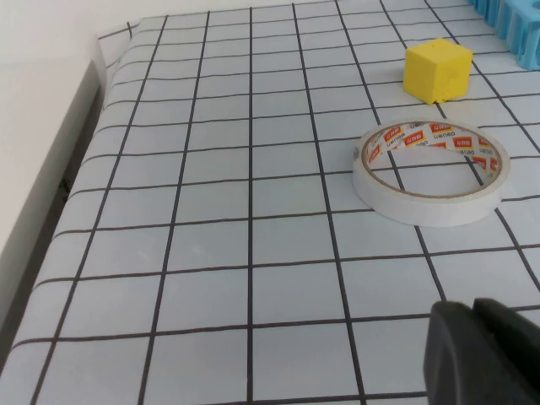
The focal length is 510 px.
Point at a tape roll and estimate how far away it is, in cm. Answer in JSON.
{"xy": [413, 208], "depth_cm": 30.5}
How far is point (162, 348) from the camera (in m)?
0.258
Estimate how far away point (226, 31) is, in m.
0.583
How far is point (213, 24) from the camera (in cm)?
60.5
